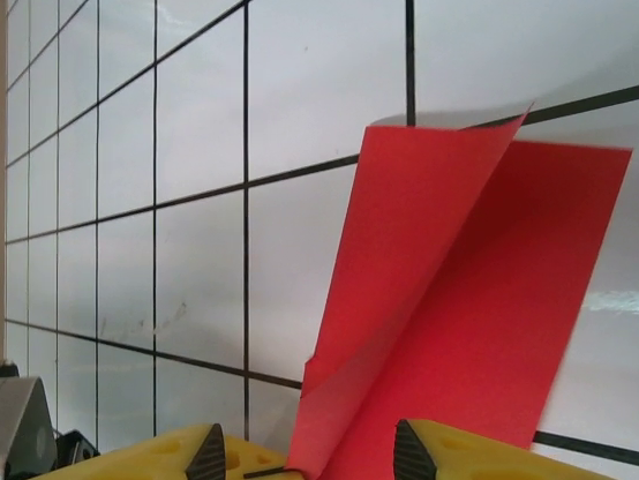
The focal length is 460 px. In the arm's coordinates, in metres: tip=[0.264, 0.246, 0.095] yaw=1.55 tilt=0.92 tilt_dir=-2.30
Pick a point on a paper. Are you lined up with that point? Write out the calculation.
Paper: pixel (472, 306)
Where the gripper would land if lowered vertically: (486, 391)
Gap right in the image ≈ -0.002 m
Gap up in the image ≈ 0.028 m
Image right, in the arm's axes = (cos(yaw), sin(yaw)) = (cos(1.55), sin(1.55)) = (0.021, 1.000)
Image up, in the arm's axes = (-sin(yaw), cos(yaw)) = (-1.000, 0.021)
Move = gap right × image right + gap up × image up = -0.002 × (0.021, 1.000) + 0.028 × (-1.000, 0.021) = (-0.028, -0.001) m
Target = tip + move = (0.264, 0.246) + (-0.028, -0.001) = (0.236, 0.245) m
Length of the move = √((-0.028)² + (-0.001)²) = 0.028 m
Lined up (within 0.02 m)? 0.028 ≥ 0.02, so no
